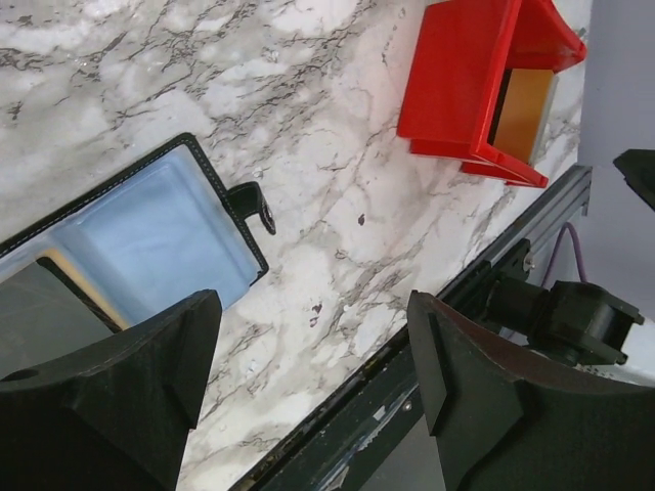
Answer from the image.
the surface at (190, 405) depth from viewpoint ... 5 inches
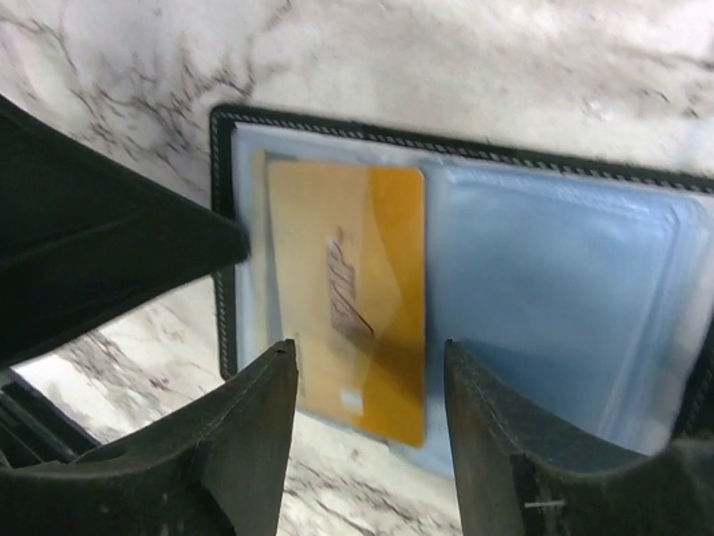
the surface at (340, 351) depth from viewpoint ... 7 inches
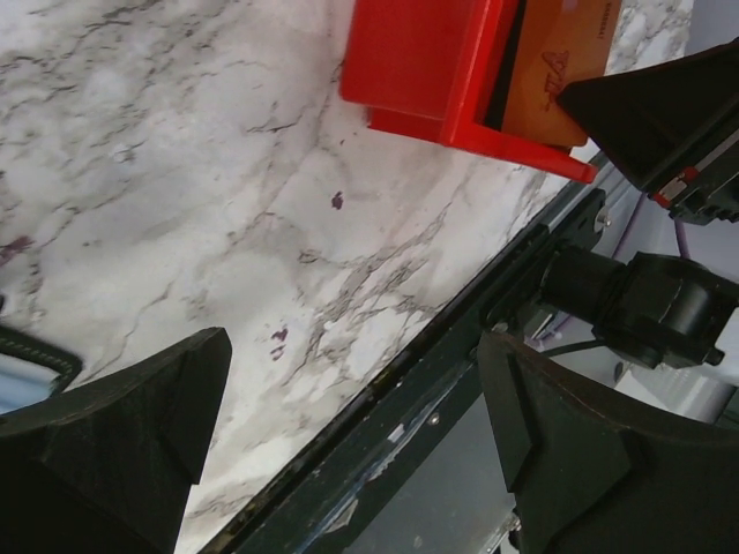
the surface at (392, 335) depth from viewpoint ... 13 inches
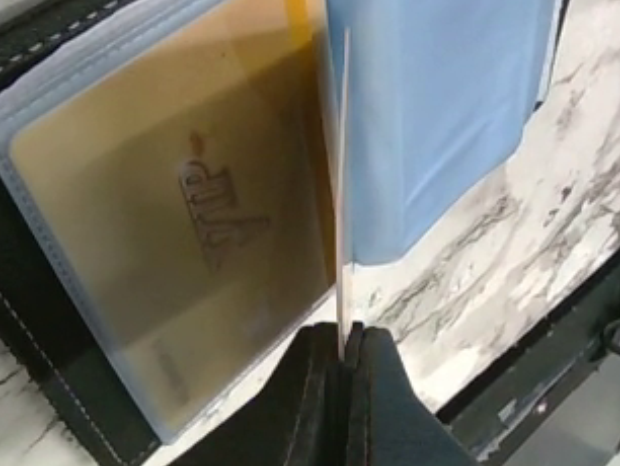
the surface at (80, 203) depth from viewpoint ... 5 inches
